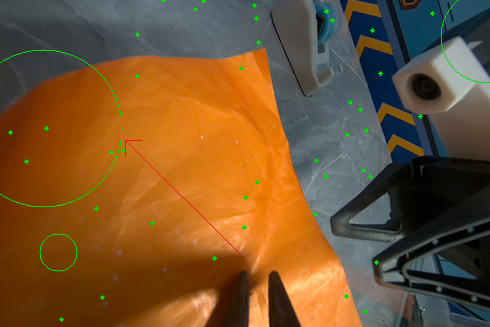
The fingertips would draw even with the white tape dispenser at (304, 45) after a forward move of 232 millimetres.
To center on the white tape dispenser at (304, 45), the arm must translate right.
